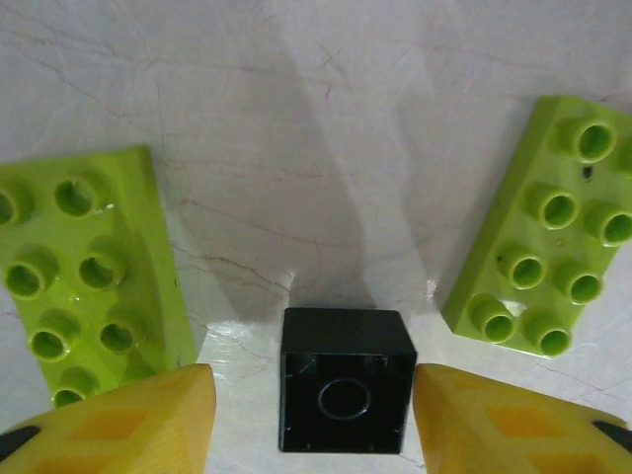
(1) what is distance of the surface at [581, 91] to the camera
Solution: 9.3 centimetres.
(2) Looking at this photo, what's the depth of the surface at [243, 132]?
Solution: Estimated at 9.4 centimetres.
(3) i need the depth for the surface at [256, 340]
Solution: It's about 11.3 centimetres away.
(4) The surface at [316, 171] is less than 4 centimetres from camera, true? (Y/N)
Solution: N
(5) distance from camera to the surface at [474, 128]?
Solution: Around 9.5 centimetres.
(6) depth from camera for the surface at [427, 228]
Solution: It's roughly 10.3 centimetres from the lens.
